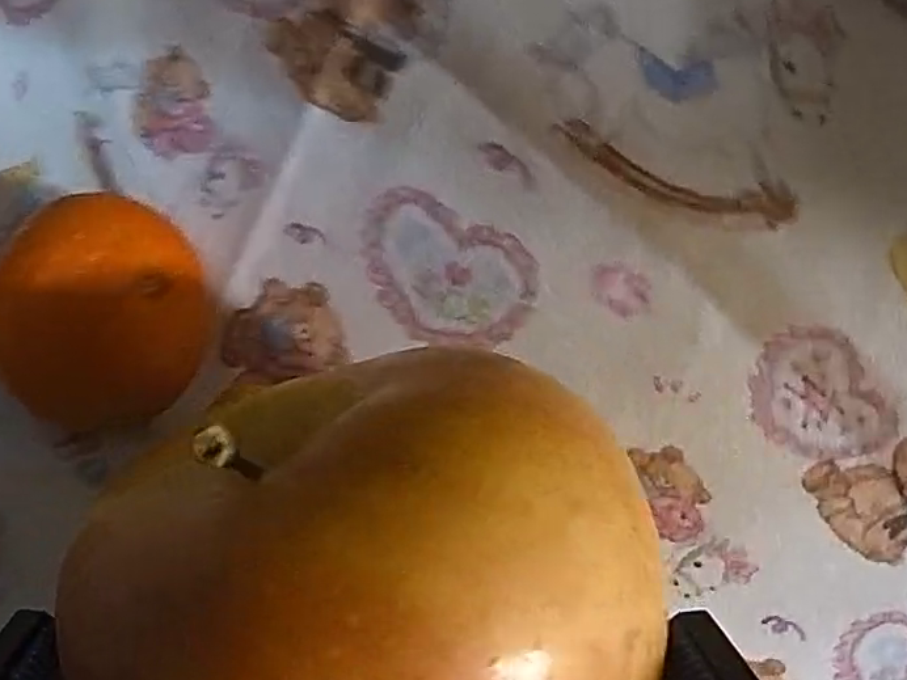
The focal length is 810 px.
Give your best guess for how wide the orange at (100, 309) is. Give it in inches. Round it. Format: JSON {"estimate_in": 2}
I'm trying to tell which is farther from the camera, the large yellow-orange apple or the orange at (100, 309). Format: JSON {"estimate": "orange"}
